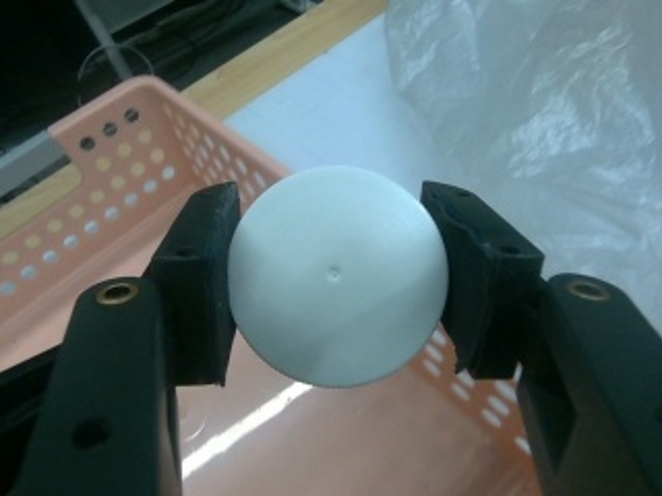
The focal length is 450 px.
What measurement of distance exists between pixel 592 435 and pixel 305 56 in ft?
1.355

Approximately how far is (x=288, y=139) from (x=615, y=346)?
0.289 m

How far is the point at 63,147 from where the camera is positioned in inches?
9.58

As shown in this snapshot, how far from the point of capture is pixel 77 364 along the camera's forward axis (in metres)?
0.059

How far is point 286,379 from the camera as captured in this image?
0.735 ft

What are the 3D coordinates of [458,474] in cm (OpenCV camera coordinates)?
(5.3, 9.4, 18.9)

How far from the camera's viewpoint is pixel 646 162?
0.268 metres

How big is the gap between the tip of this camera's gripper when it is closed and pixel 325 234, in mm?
18

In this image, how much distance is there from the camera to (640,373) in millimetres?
60

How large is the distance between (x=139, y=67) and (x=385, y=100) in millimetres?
1447

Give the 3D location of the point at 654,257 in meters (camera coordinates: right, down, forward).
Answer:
(0.163, 0.005, 0.234)

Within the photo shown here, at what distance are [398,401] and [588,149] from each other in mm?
194

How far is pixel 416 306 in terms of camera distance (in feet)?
0.296

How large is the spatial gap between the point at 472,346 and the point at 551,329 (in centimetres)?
1.5

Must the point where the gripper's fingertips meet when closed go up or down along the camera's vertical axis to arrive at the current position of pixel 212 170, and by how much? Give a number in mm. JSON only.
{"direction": "up", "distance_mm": 41}

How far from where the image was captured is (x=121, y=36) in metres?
1.462

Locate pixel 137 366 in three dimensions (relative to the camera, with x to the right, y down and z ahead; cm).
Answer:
(-2.6, 1.6, 5.9)

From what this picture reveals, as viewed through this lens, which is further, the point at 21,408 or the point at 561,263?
the point at 561,263

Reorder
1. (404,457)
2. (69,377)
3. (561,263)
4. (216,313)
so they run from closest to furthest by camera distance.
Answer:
(69,377) < (216,313) < (404,457) < (561,263)

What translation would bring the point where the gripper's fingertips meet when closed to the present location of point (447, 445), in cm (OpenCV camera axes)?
(5.1, 9.0, 8.8)

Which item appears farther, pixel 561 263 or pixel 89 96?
pixel 89 96

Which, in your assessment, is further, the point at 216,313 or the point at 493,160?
the point at 493,160

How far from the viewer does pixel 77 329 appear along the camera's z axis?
66mm

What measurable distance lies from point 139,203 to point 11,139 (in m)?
1.674

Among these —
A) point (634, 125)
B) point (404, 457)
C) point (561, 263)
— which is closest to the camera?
point (404, 457)

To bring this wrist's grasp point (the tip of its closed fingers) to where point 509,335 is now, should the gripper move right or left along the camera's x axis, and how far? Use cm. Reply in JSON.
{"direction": "right", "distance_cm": 3.4}

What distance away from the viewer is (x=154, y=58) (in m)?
1.745
